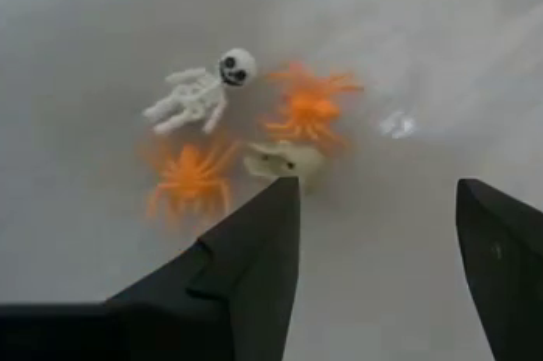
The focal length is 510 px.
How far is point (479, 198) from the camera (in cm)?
9.4
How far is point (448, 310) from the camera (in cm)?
16.5
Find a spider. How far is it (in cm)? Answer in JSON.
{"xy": [193, 184], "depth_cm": 15.4}
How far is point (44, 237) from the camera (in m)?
0.150
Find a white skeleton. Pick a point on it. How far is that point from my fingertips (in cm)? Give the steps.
Where the fingertips would meet: pixel (381, 200), depth: about 11.0 cm
White skeleton: pixel (196, 97), depth: about 14.3 cm
Forward = object depth - fingertip depth = 14.3 - 11.0 = 3.3 cm
Right of the fingertips: about -4.9 cm
Down from the fingertips: about -2.3 cm
Straight-line distance = sqrt(forward^2 + right^2 + down^2) = sqrt(3.3^2 + (-4.9)^2 + (-2.3)^2) = 6.3 cm
